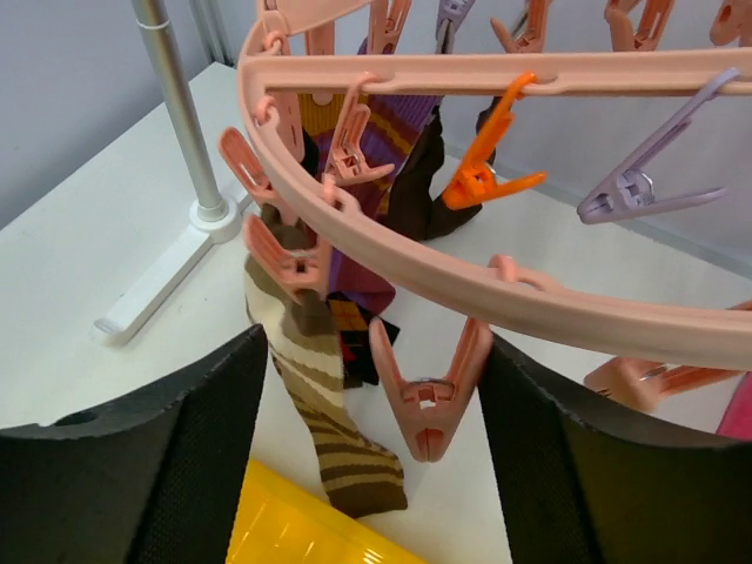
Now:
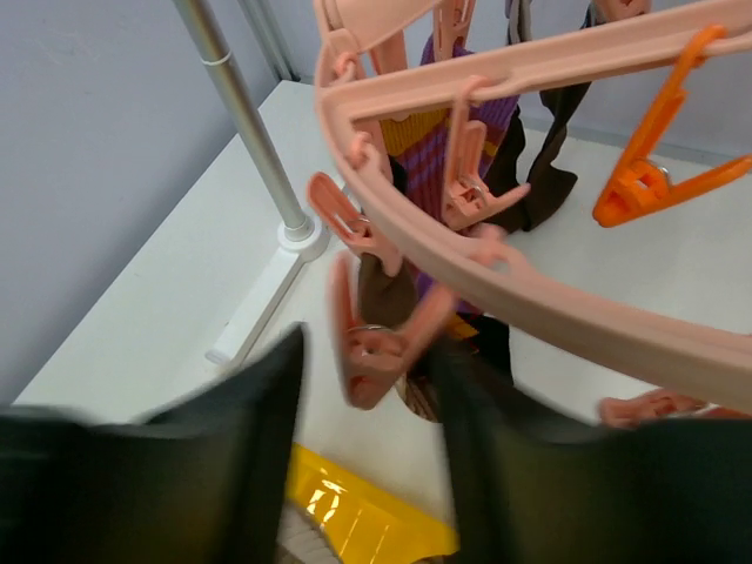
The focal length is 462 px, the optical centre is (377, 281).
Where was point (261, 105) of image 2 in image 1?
[191, 80]
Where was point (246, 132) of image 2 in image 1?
[171, 99]
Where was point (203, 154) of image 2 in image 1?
[120, 119]
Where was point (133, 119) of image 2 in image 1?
[44, 66]
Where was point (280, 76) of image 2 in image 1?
[213, 57]
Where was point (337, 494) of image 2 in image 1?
hidden
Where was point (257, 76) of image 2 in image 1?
[191, 52]
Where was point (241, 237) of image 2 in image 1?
[150, 210]
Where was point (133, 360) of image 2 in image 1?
[7, 321]
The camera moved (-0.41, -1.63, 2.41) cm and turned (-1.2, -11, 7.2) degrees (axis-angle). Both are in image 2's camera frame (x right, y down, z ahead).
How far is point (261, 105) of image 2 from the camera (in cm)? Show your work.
In image 1: (191, 80)
Lens distortion: small
Corrected for the turn = (191, 80) rotated by (1.2, 11, -7.2) degrees = (264, 99)
Parallax in y = 99 − 105 = -6 px, too small to triangulate
Estimated depth ≈ 74.2 cm
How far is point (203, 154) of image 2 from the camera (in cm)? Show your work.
In image 1: (120, 119)
Lens distortion: small
Corrected for the turn = (120, 119) rotated by (1.2, 11, -7.2) degrees = (208, 148)
Parallax in y = 148 − 154 = -6 px, too small to triangulate
Estimated depth ≈ 68.8 cm
